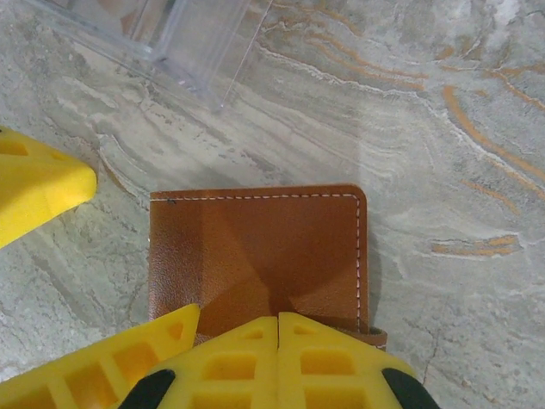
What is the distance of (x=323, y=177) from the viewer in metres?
0.116

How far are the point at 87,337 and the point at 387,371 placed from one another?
0.136m

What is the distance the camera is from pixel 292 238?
0.337 ft

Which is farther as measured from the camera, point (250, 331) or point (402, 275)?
point (402, 275)

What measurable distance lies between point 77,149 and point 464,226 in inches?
6.12

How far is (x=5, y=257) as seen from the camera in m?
0.162

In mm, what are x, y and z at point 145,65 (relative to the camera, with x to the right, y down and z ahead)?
(-52, -57, 138)

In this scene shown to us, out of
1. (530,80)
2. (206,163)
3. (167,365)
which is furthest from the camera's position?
(206,163)

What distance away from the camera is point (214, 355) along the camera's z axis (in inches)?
2.79

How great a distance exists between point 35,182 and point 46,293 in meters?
0.059

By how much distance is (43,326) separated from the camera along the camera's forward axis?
154 millimetres

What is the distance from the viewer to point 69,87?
15.0cm

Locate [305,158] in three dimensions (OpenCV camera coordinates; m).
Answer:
(0.011, -0.016, 0.118)

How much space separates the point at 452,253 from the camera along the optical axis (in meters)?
0.104

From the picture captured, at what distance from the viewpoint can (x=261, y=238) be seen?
106 millimetres

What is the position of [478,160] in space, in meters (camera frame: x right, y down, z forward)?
(0.063, -0.013, 0.101)

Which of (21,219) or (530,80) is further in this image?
(21,219)

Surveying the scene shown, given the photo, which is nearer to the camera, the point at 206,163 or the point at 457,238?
the point at 457,238

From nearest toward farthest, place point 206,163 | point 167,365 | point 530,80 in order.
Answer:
point 167,365 < point 530,80 < point 206,163

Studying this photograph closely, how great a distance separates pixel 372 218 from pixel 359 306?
0.096ft

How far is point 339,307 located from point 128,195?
9.6cm

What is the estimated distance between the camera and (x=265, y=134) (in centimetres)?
12.2

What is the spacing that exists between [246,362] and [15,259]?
0.482 ft
